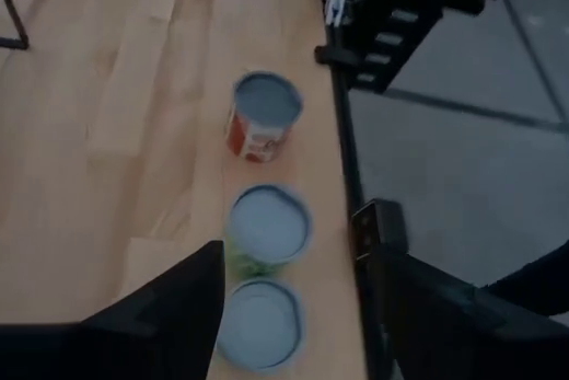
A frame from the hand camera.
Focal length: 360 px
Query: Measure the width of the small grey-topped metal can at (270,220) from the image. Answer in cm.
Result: 6.4cm
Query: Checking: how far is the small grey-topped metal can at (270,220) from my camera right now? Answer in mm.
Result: 267mm
